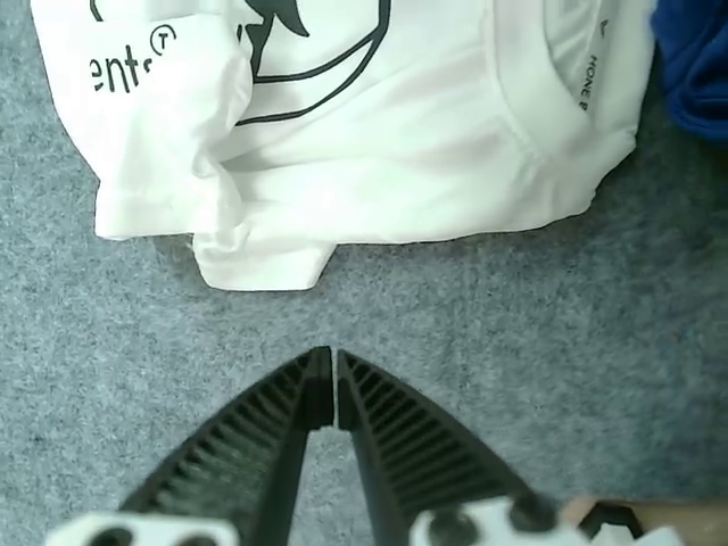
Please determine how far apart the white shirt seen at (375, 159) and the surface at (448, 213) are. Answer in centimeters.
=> 3.6
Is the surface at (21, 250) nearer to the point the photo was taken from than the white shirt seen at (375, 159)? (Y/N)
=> N
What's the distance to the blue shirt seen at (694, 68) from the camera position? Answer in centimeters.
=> 17.2
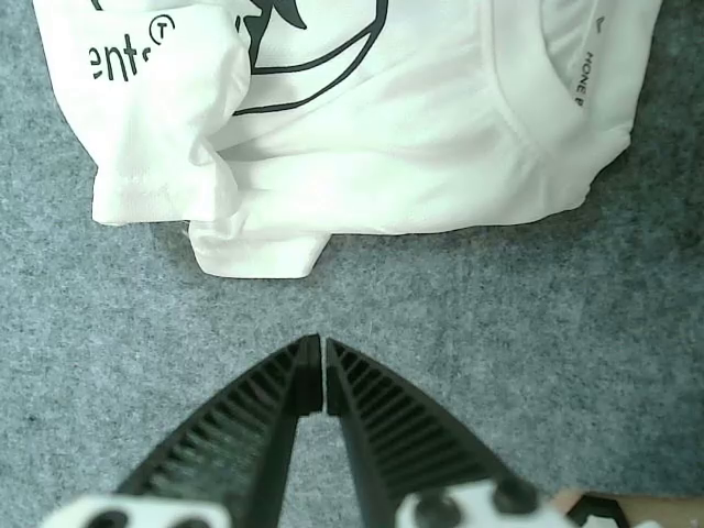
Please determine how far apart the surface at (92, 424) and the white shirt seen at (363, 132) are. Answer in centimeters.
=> 20.8
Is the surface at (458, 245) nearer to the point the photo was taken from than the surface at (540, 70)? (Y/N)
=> N
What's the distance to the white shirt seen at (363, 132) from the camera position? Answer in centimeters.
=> 19.5
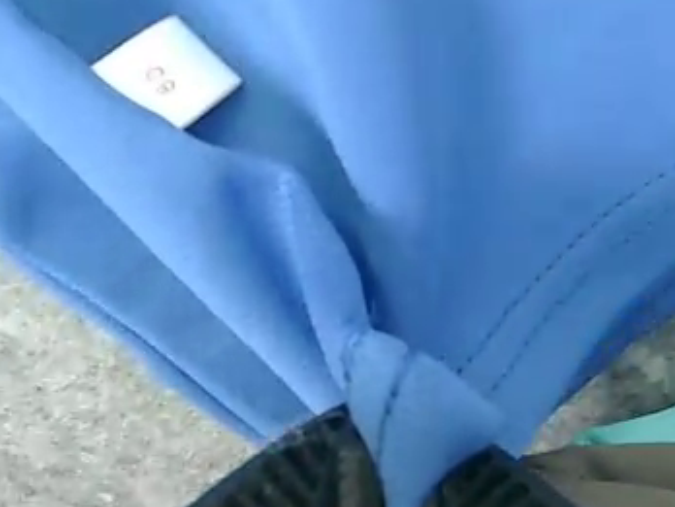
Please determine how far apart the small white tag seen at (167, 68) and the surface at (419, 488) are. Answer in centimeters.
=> 7.8
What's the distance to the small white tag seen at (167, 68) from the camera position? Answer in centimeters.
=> 14.7
